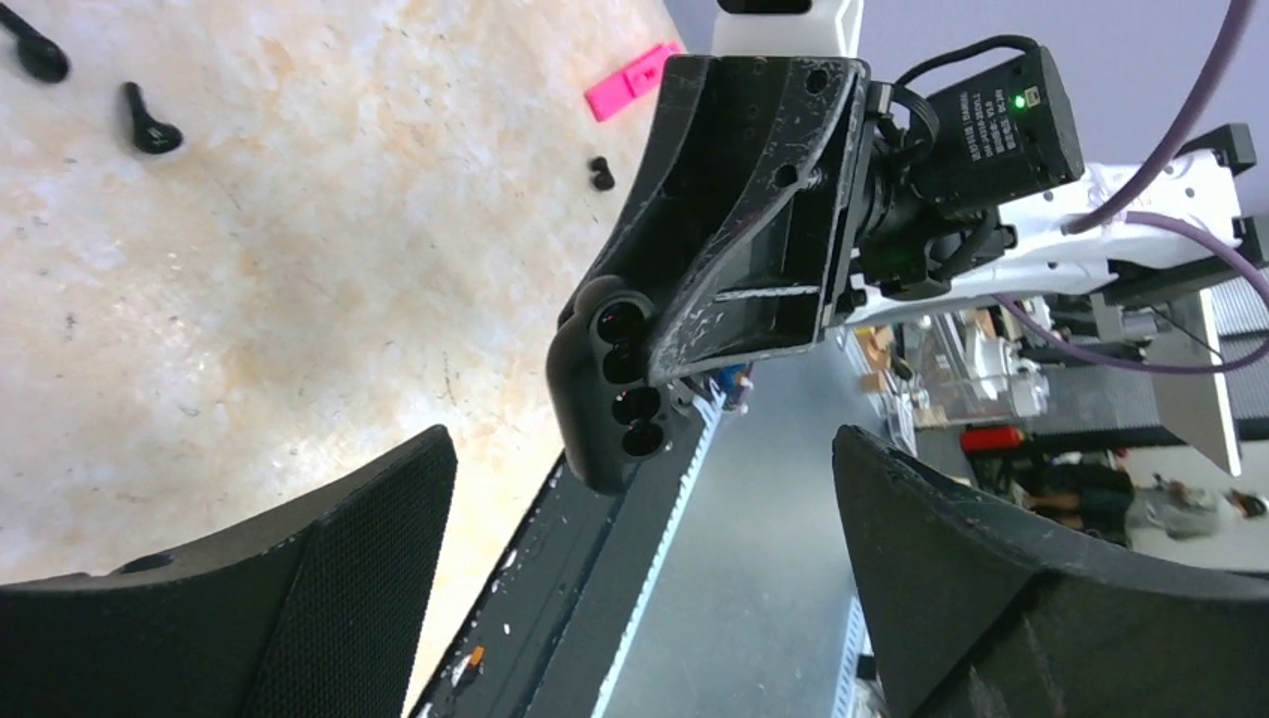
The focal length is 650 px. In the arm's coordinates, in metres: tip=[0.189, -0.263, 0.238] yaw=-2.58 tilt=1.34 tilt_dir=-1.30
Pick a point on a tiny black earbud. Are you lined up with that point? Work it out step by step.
Tiny black earbud: at (156, 135)
Spot straight below the gripper: (256, 507)
Gap right in the picture ≈ -0.074 m
Gap up in the picture ≈ 0.146 m
Picture right, in the arm's axes = (cos(yaw), sin(yaw)) = (cos(-2.58), sin(-2.58)) = (-0.846, -0.533)
Picture up, in the arm's axes = (-sin(yaw), cos(yaw)) = (0.533, -0.846)
Move = gap right × picture right + gap up × picture up = -0.074 × (-0.846, -0.533) + 0.146 × (0.533, -0.846) = (0.140, -0.084) m
Goal = tip + move = (0.189, -0.263) + (0.140, -0.084) = (0.329, -0.347) m
Length of the move = √(0.140² + (-0.084)²) = 0.163 m
Lined up (within 0.02 m)? 0.163 ≥ 0.02, so no
